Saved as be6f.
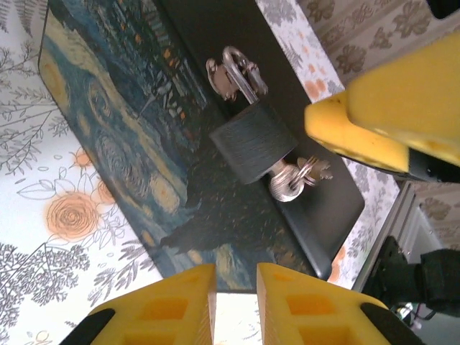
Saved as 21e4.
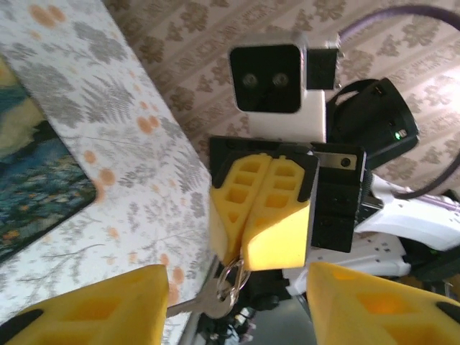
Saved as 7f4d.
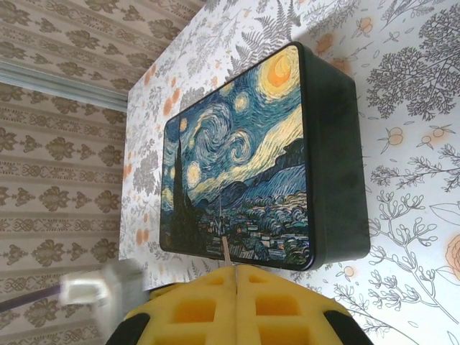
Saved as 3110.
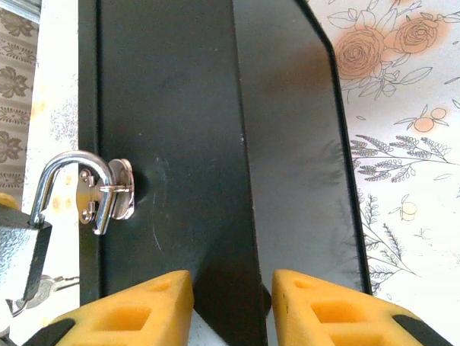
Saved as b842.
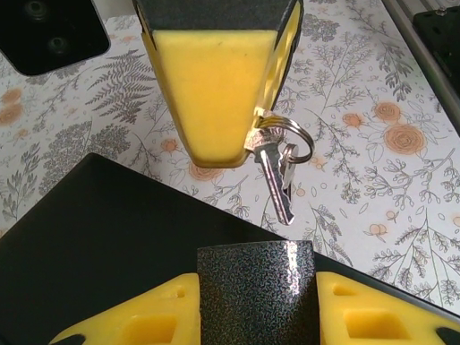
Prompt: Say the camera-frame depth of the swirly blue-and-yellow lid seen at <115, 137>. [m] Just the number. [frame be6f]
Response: 0.211

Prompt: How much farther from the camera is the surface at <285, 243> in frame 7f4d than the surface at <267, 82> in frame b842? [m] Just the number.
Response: 0.098

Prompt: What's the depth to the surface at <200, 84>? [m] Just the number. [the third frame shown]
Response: 0.510

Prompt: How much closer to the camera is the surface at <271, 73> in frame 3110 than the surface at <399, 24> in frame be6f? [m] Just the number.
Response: 0.447

